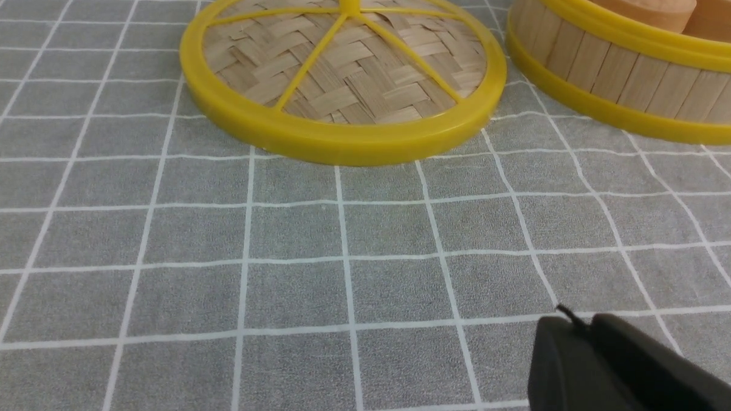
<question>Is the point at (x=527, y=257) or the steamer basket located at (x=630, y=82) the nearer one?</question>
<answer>point at (x=527, y=257)</answer>
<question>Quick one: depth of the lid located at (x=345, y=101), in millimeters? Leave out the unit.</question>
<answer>313</answer>
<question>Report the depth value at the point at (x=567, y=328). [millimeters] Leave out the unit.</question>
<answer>107</answer>
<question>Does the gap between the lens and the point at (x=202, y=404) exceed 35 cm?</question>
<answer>no</answer>
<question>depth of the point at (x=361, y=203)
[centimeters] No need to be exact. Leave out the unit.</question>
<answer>29</answer>
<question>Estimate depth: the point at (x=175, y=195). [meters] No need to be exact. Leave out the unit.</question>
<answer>0.28</answer>
